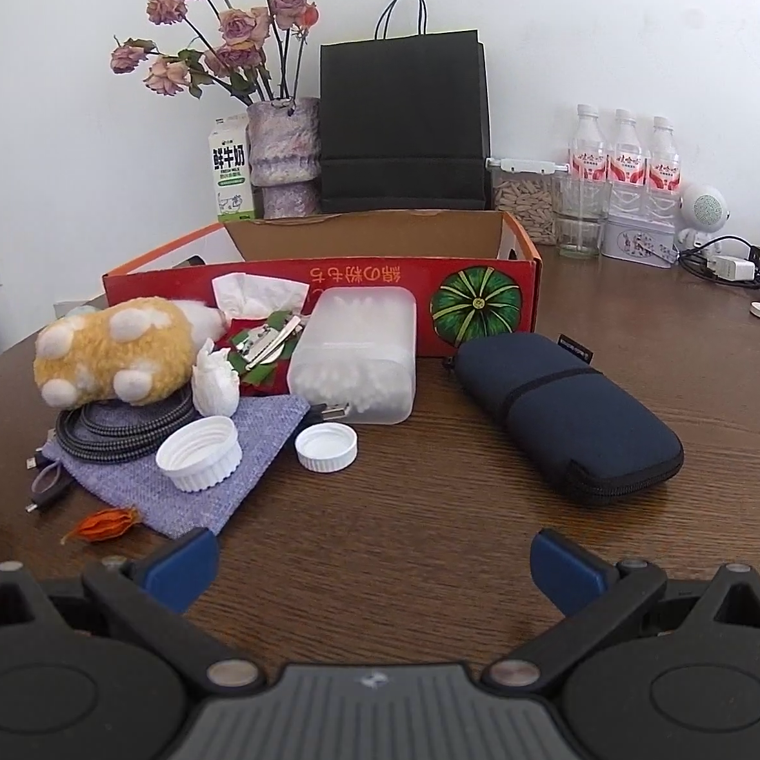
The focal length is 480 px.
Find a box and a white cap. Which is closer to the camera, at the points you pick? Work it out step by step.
Box: pixel (430, 242), depth ≈ 49.4 cm
White cap: pixel (326, 449), depth ≈ 23.0 cm
Compare the depths: 23.0 < 49.4
Answer: white cap
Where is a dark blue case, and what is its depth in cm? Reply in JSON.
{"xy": [599, 446], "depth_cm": 19.0}
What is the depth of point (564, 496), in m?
0.201
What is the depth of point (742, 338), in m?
0.354
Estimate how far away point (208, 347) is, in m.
0.256
